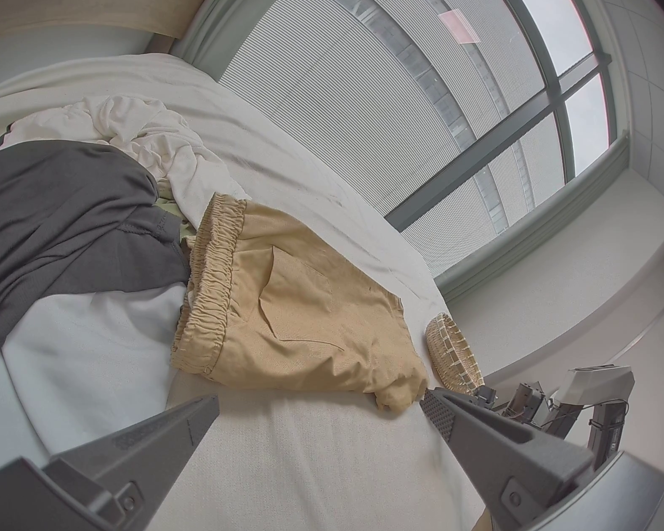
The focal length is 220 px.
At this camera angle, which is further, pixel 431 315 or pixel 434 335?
pixel 431 315

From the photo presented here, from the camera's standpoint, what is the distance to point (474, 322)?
5.698 ft

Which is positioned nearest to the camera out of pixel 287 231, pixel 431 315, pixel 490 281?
pixel 287 231

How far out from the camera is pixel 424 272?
1236 millimetres

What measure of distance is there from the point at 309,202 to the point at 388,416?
0.487 metres

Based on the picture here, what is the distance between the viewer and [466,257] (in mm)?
1698

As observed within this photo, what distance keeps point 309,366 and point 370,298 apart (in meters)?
0.283

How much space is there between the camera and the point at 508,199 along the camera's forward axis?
1.371 meters

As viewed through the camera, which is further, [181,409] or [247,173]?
[247,173]

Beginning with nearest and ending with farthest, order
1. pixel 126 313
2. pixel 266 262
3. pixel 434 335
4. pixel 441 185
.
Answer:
pixel 126 313 < pixel 266 262 < pixel 434 335 < pixel 441 185

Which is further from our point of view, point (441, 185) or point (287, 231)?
point (441, 185)

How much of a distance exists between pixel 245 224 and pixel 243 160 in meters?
0.301

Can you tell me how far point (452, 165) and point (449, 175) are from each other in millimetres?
80

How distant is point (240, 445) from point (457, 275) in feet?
6.330

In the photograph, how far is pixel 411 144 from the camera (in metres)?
1.198

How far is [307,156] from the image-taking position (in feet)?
2.872

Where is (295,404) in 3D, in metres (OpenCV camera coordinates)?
(-0.037, 0.145, 0.198)

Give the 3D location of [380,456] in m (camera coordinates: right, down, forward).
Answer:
(0.071, 0.255, 0.227)

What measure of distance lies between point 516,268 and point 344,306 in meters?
2.090

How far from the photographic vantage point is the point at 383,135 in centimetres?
114.2

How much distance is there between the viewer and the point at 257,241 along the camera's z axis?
8.47 inches

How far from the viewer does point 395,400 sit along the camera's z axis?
276 mm

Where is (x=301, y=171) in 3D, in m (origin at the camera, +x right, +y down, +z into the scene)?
(-0.091, -0.298, 0.657)
